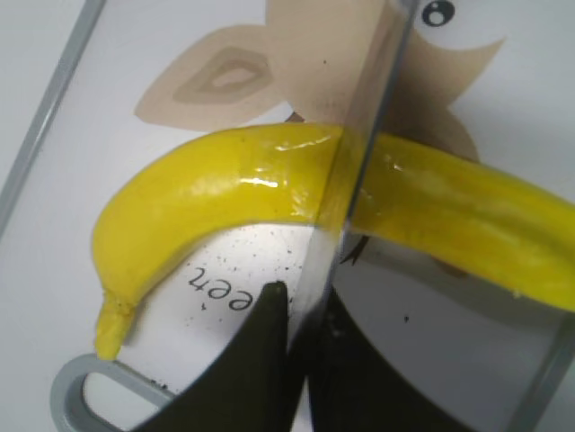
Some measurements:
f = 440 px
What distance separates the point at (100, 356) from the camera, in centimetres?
About 18.2 centimetres
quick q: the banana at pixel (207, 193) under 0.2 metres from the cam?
Yes
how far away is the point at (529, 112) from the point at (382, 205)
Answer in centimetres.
About 7.3 centimetres
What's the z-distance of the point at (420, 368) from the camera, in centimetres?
About 17.3 centimetres
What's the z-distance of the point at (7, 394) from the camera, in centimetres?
About 19.2 centimetres
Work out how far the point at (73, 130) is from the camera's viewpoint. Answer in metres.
About 0.184 metres
